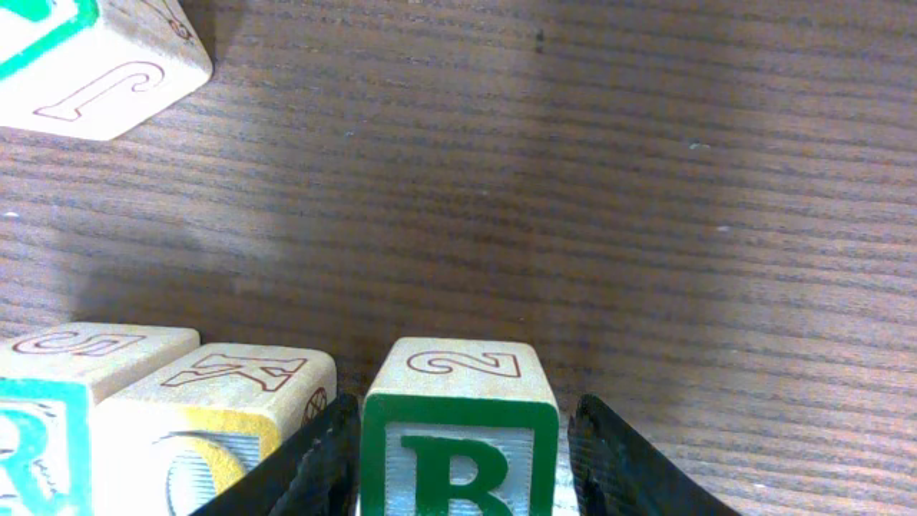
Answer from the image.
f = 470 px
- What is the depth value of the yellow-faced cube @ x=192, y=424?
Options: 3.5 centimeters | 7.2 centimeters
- 7.2 centimeters
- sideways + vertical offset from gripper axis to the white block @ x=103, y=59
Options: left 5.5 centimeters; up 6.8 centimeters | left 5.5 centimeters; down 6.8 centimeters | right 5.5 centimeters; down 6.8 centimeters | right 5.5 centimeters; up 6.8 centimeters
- left 5.5 centimeters; up 6.8 centimeters
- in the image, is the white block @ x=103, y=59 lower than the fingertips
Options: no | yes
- no
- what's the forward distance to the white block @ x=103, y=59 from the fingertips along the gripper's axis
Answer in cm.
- 0.7 centimeters
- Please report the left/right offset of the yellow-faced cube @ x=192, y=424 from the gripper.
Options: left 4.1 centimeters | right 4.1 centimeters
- left 4.1 centimeters
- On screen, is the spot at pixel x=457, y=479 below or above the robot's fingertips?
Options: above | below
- below
